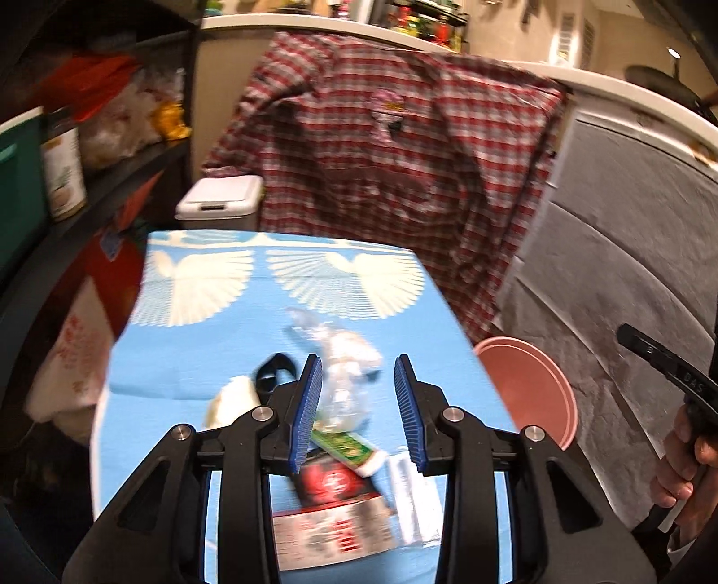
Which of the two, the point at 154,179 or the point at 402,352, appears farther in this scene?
the point at 154,179

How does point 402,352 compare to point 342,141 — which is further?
point 342,141

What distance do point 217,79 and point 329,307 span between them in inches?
26.42

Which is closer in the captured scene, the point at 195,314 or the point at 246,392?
the point at 246,392

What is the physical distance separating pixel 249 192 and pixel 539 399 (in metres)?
0.785

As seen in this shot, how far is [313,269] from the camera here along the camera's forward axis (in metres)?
0.431

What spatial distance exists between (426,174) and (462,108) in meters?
0.190

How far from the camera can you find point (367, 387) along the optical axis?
11.58 inches

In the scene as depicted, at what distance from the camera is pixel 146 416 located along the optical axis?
0.197 m

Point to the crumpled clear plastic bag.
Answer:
(343, 382)

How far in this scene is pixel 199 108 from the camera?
20.62 inches

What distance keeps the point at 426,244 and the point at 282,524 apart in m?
0.709

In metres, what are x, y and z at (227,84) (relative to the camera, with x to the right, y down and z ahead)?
(-0.343, -0.542, 0.504)

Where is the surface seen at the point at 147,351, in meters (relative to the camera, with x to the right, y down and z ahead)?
(-0.245, 0.067, 0.245)

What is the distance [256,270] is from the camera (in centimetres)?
39.8

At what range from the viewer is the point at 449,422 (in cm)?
7.2

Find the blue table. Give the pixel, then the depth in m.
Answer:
(189,359), 0.260 m

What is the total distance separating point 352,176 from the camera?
0.676 metres

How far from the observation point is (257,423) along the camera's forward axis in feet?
0.232
